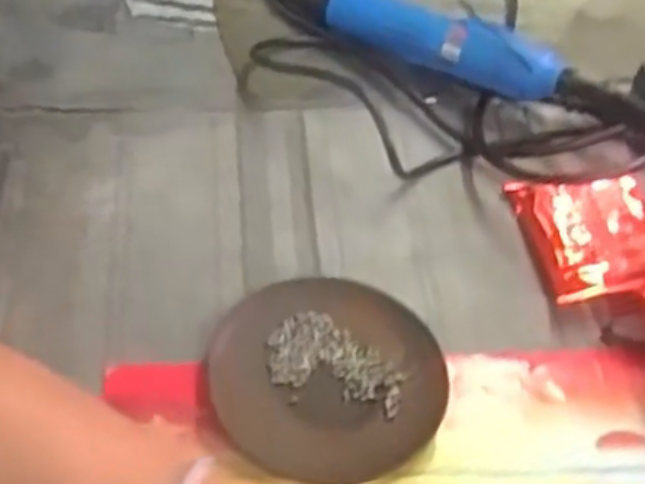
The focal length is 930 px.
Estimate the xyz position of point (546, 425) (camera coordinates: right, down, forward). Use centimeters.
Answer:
(11.4, 9.3, 47.6)

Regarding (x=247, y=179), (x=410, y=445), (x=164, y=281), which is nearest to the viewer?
(x=410, y=445)

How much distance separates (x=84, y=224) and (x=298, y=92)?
171 millimetres

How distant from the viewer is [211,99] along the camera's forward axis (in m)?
0.614

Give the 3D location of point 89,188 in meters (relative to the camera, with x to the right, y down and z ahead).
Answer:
(-0.139, -0.032, 0.555)

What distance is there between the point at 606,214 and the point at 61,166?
0.326m

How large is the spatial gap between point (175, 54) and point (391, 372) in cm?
29.3

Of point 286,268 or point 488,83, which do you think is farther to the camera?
point 488,83

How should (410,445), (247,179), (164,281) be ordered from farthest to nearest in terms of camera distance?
(247,179), (164,281), (410,445)

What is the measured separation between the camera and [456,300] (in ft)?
1.713

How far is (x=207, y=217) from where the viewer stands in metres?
0.542

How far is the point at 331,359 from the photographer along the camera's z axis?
0.483m

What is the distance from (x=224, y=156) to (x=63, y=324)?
5.99 inches

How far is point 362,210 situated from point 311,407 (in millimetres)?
140

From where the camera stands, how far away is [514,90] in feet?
1.943

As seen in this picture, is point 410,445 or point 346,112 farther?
point 346,112

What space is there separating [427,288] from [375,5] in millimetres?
217

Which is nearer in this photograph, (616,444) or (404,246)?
(616,444)

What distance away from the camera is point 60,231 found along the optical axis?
1.741ft

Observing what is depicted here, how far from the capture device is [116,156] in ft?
1.881

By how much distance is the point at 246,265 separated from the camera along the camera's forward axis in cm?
52.1

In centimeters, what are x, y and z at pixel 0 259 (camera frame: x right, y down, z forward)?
(-17.7, 1.0, 51.3)

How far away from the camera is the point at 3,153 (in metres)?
0.567
